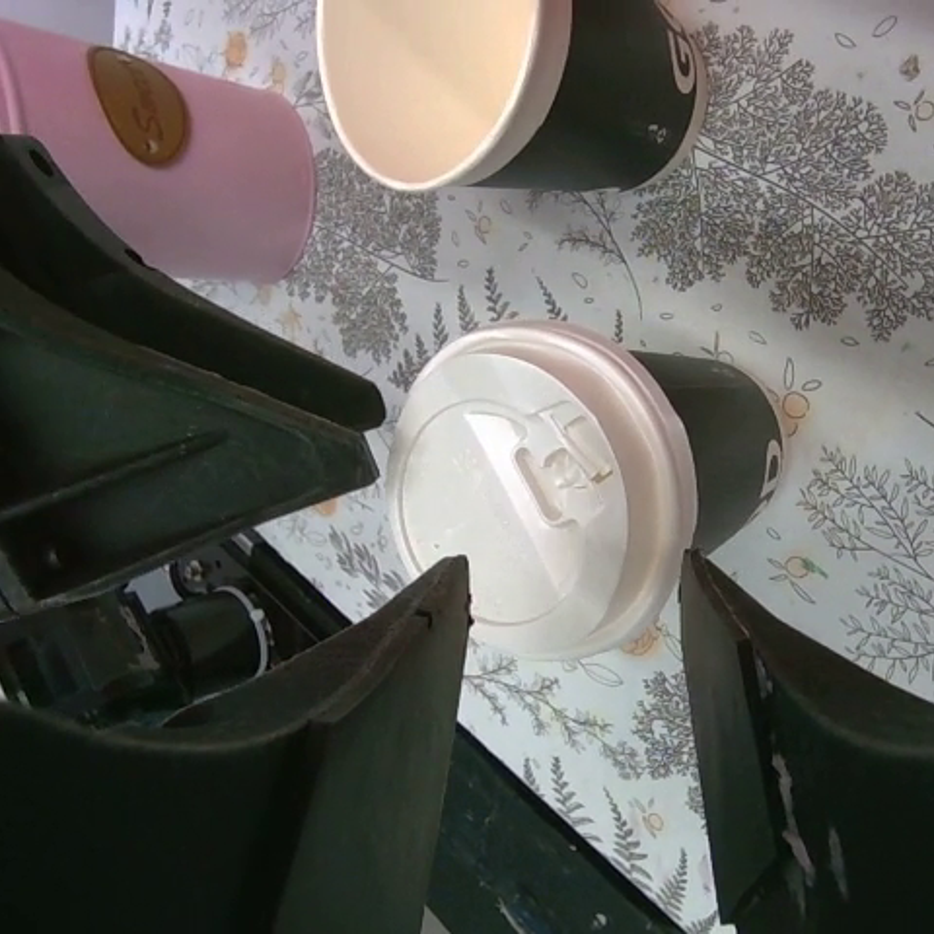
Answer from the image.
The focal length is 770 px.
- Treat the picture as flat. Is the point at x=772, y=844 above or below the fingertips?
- below
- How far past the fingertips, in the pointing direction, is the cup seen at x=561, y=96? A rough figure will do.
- around 125 mm
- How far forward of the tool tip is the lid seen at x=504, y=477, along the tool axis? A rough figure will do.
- around 38 mm
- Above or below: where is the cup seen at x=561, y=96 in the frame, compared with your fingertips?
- above
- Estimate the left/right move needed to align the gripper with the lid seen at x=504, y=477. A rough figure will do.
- left: 17 mm
